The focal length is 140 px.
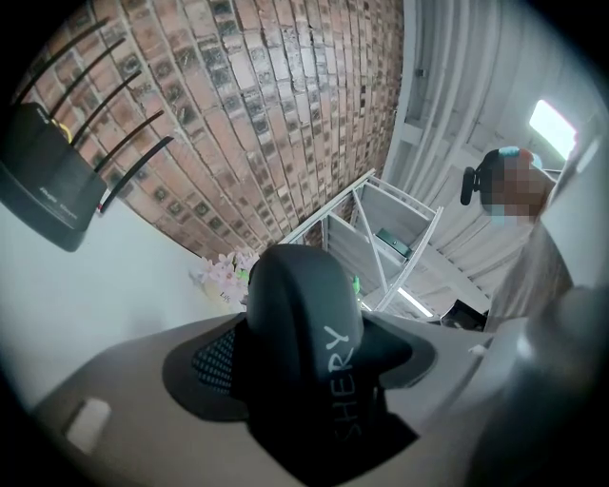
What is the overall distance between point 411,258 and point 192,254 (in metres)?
0.977

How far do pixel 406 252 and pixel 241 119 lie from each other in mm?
956

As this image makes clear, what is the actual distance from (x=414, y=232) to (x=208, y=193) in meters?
1.219

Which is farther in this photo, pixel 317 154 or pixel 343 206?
pixel 343 206

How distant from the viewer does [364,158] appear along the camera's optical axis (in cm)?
89.8

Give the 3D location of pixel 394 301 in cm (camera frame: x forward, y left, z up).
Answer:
(374.0, -271.6, -176.1)

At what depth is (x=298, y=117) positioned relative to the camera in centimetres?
42.1

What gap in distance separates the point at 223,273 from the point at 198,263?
19.9cm

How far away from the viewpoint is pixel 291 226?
0.820 meters

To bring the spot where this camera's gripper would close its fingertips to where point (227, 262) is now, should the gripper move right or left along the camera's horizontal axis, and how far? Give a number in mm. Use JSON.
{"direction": "left", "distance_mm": 226}

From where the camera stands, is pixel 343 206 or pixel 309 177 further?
pixel 343 206

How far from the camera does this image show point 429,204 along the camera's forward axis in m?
1.573

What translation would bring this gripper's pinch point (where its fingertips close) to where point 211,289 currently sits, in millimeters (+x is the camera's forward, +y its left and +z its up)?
(264, 283, -84)

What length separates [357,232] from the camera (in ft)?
2.590

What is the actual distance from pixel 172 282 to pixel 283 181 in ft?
1.713

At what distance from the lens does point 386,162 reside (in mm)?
1202

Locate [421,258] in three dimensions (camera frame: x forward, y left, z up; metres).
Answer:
(1.884, -1.831, -0.229)

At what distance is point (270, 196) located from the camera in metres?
0.582

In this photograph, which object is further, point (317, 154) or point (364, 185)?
point (364, 185)

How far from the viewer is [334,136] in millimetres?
593

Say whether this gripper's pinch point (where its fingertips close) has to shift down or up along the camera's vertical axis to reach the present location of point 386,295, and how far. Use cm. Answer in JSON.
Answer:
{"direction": "down", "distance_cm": 17.6}

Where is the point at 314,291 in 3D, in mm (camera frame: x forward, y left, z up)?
(91, -7, -31)

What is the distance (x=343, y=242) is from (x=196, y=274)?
881 millimetres

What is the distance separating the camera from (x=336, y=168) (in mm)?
762

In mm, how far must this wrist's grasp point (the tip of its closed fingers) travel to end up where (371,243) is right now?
681

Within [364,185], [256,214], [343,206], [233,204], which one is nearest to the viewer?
[233,204]

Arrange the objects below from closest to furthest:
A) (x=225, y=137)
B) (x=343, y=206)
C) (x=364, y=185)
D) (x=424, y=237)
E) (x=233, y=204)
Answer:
(x=225, y=137) < (x=233, y=204) < (x=424, y=237) < (x=364, y=185) < (x=343, y=206)
